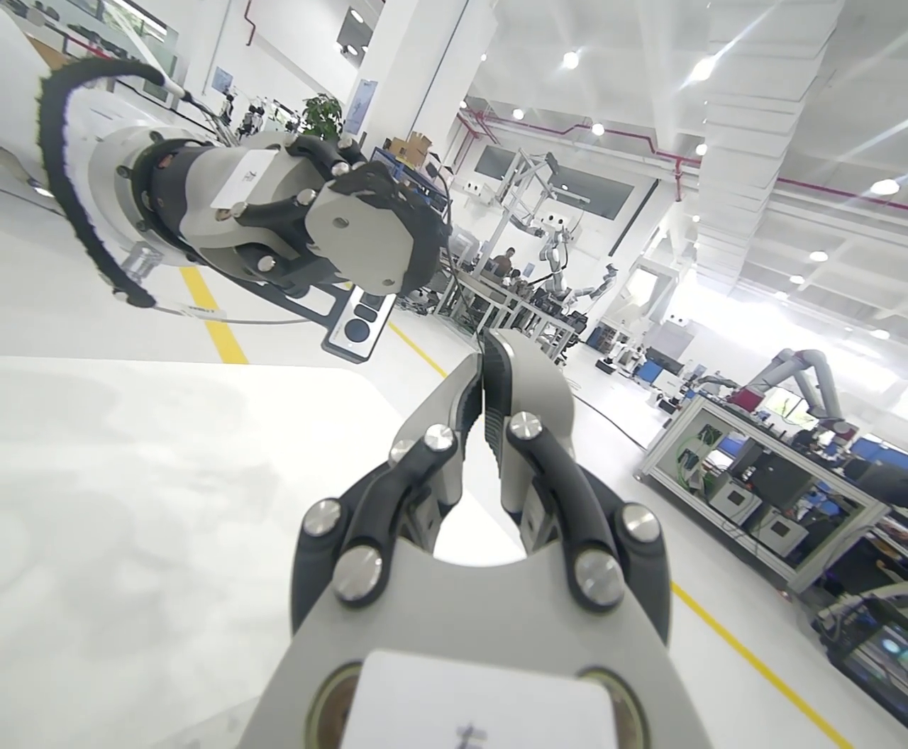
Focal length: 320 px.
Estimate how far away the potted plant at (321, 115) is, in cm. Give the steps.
Real span ≈ 51.3 cm
Edges: (303, 112), (341, 119)
Apparent span = √((341 - 303)² + (119 - 112)²) = 39 px
Distance from the camera = focal length · real span / apparent span = 320 · 51.3 / 39 = 420.9 cm
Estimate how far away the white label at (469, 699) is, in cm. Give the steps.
Real span ≈ 3.5 cm
Edges: (354, 699), (609, 699)
Apparent span = 609 - 354 = 255 px
Distance from the camera = focal length · real span / apparent span = 320 · 3.5 / 255 = 4.4 cm
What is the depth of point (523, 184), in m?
3.926
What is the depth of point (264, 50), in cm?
531.1
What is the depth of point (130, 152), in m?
0.157
